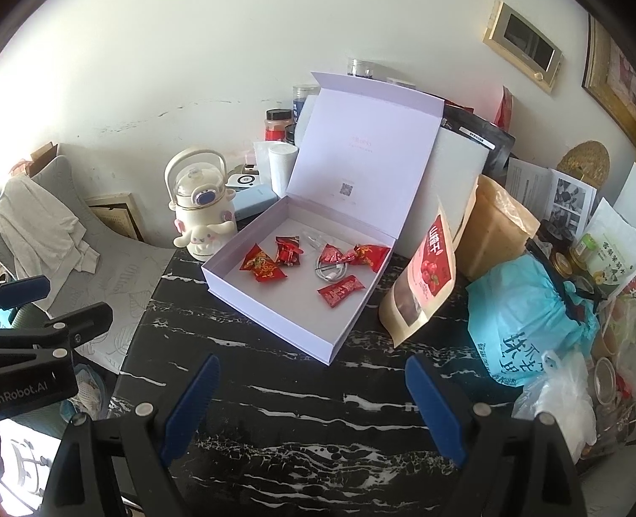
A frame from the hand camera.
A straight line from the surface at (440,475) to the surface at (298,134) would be 58.2 centimetres long.
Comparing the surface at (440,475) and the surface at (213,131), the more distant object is the surface at (213,131).
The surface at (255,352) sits 32.0 centimetres from the camera.
